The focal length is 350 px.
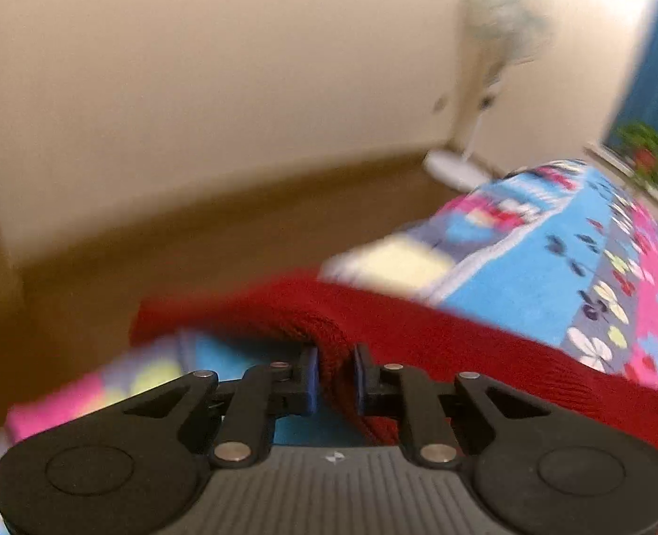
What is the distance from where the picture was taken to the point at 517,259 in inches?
13.69

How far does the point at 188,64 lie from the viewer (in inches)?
30.90

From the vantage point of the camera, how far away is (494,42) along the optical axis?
1.255 metres

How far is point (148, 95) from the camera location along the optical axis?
2.534 ft

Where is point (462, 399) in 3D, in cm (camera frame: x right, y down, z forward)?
(3.5, 3.5, 8.4)

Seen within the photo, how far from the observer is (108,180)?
0.843 metres

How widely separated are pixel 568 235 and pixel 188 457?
55.6 cm

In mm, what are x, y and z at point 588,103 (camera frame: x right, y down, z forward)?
(1277, -813, 1239)

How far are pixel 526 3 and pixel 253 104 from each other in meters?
1.265

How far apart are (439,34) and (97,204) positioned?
151.9 centimetres

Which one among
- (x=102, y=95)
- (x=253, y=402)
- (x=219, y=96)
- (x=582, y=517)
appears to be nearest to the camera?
(x=582, y=517)

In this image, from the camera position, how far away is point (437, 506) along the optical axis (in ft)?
0.150

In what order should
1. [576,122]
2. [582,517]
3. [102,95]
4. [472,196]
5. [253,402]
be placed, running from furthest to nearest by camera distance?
[576,122]
[102,95]
[472,196]
[253,402]
[582,517]

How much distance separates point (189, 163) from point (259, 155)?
258mm

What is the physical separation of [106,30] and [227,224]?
75.1 centimetres

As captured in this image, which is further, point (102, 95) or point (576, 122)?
point (576, 122)

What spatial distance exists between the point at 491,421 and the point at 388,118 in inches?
61.11

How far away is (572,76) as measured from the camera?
1221mm

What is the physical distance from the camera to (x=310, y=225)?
4.030ft

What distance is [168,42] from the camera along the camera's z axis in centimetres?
70.3

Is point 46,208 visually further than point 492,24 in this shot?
No

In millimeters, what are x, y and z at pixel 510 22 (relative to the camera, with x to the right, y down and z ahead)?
(793, -1081, 1112)

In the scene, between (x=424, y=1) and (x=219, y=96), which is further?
(x=424, y=1)
